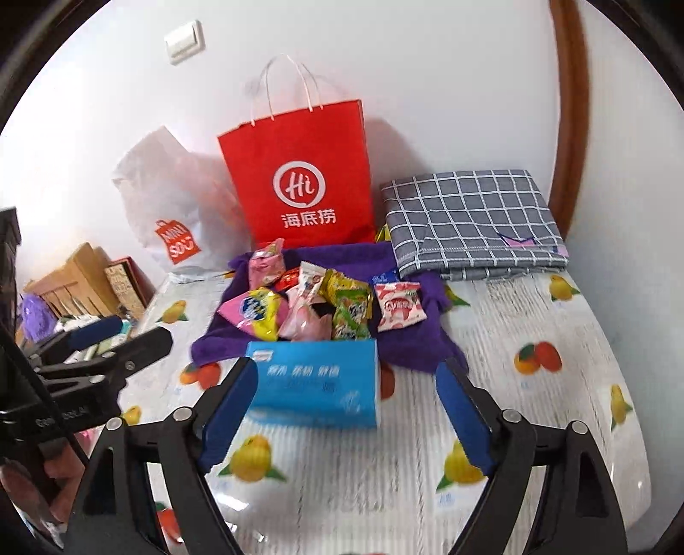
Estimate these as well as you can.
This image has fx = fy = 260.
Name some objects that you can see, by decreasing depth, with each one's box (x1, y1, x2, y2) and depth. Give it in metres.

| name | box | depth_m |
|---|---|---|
| snack packet | [274, 266, 300, 292] | 0.430 |
| snack packet | [248, 238, 286, 290] | 0.425 |
| gray checkered folded cloth | [381, 170, 569, 280] | 0.422 |
| snack packet | [370, 269, 400, 286] | 0.409 |
| white plastic bag | [112, 127, 250, 280] | 0.407 |
| red paper bag | [218, 100, 374, 248] | 0.385 |
| snack packet | [375, 282, 427, 332] | 0.368 |
| snack packet | [320, 269, 373, 319] | 0.367 |
| snack packet | [298, 261, 327, 304] | 0.364 |
| snack packet | [217, 288, 288, 341] | 0.354 |
| snack packet | [336, 289, 369, 324] | 0.338 |
| snack packet | [332, 306, 370, 340] | 0.330 |
| snack packet | [278, 296, 332, 341] | 0.319 |
| purple towel | [191, 241, 467, 373] | 0.297 |
| blue cardboard box | [246, 339, 380, 428] | 0.253 |

